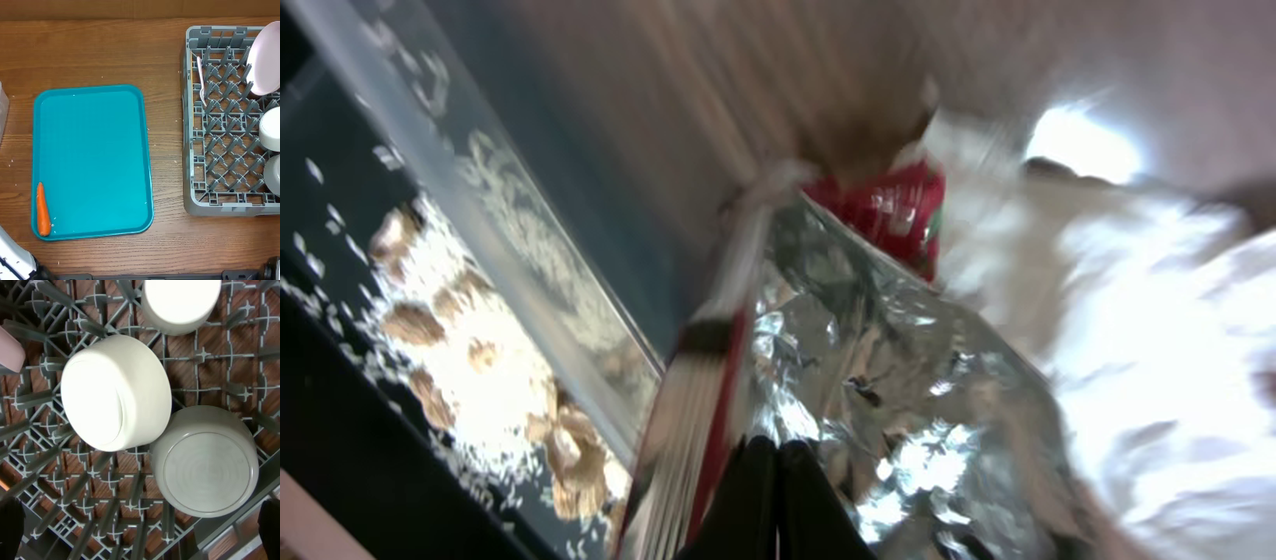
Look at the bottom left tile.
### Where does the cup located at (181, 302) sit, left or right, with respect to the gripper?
Right

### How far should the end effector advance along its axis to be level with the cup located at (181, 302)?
14.3 cm

